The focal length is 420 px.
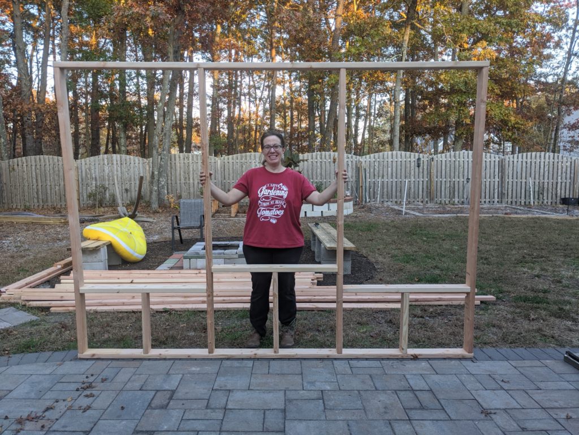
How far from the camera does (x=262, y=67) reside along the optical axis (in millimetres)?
3211

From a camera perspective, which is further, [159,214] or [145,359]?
[159,214]

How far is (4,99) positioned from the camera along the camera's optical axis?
1798 cm

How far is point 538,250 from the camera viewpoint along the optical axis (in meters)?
7.39

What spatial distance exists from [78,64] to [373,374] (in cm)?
322

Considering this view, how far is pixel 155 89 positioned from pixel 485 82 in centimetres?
2556

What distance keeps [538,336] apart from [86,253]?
5.64 metres

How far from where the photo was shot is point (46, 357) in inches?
133

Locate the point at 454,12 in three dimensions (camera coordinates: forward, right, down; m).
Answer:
(18.22, 7.17, -8.89)

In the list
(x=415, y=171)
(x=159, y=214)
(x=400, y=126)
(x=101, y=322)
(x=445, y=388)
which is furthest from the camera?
(x=400, y=126)

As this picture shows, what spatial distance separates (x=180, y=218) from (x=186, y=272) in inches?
105

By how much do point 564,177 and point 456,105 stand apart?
218 inches

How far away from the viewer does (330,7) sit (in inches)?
923

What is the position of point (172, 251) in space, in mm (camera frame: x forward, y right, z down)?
(7801, -2185, 626)

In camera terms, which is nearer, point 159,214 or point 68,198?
point 68,198

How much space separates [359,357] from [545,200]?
15294 millimetres

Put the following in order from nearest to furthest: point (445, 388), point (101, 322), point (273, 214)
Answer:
point (445, 388)
point (273, 214)
point (101, 322)

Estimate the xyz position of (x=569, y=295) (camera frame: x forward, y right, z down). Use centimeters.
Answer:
(495, 331, 93)

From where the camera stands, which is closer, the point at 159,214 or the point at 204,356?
the point at 204,356

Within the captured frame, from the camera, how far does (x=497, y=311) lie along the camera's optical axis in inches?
175

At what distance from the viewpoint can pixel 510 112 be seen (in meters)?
19.1

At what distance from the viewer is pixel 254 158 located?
15.4 meters

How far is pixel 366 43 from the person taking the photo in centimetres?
1722
